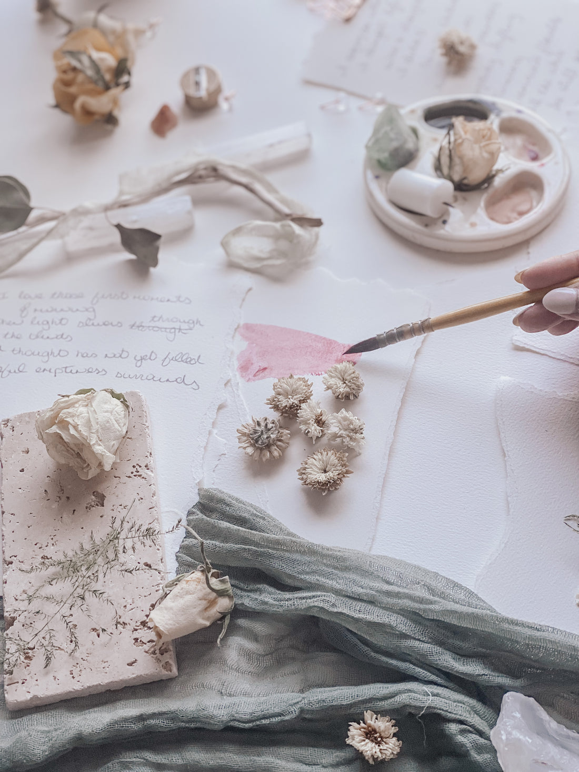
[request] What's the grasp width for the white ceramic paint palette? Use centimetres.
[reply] The estimated width of the white ceramic paint palette is 11.6 centimeters.
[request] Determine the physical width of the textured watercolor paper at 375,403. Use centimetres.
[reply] The estimated width of the textured watercolor paper at 375,403 is 8.8 centimeters.
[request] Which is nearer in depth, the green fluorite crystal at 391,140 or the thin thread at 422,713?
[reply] For the green fluorite crystal at 391,140 versus the thin thread at 422,713, closer to the camera is the thin thread.
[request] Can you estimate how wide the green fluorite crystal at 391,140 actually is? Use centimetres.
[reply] The width of the green fluorite crystal at 391,140 is 3.0 centimeters.
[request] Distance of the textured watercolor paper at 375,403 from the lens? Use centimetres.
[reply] The distance between the lens and the textured watercolor paper at 375,403 is 56.6 centimeters.
